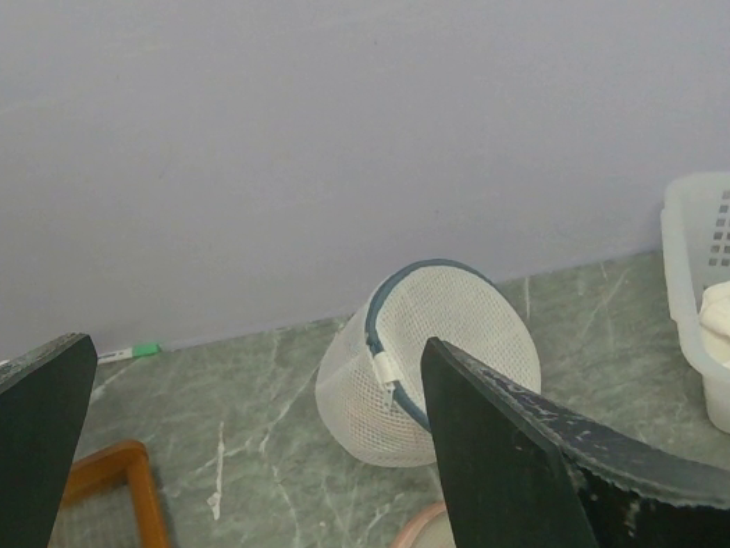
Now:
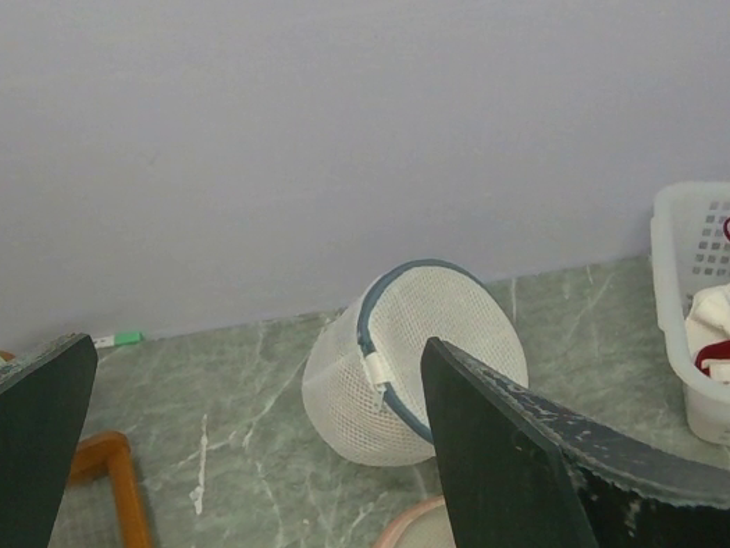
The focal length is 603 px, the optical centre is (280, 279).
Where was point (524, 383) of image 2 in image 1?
[534, 381]
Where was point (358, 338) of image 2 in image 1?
[366, 339]
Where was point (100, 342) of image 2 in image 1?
[118, 354]
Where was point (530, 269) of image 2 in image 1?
[543, 267]
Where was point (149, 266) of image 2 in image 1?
[163, 277]
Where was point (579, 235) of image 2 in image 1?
[590, 231]
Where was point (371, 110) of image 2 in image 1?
[374, 115]
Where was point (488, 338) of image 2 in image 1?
[499, 336]
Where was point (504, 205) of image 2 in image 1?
[512, 203]
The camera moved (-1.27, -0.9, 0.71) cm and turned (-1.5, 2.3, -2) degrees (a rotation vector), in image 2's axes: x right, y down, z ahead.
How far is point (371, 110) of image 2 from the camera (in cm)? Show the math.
Match in image 1: (374, 115)
Lens distortion: small
Corrected for the turn = (374, 115) rotated by (1.5, -2.3, 2) degrees = (356, 102)
Parallax in x = 356 - 371 = -15 px
Pixels from centre = 356 - 280 = 76 px
Depth = (focal length * move right - pixels from centre * move ahead) / parallax = (603 * (-1.27) - 76 * 0.71) / (-15) = (-765.81 - 53.96) / (-15) = -819.77 / (-15) = 54.7 cm
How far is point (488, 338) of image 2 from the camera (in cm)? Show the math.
Match in image 1: (499, 336)
Lens distortion: small
Corrected for the turn = (499, 336) rotated by (1.5, -2.3, 2) degrees = (470, 327)
Parallax in x = 470 - 488 = -18 px
Pixels from centre = 470 - 280 = 190 px
Depth = (focal length * move right - pixels from centre * move ahead) / parallax = (603 * (-1.27) - 190 * 0.71) / (-18) = (-765.81 - 134.9) / (-18) = -900.71 / (-18) = 50.0 cm
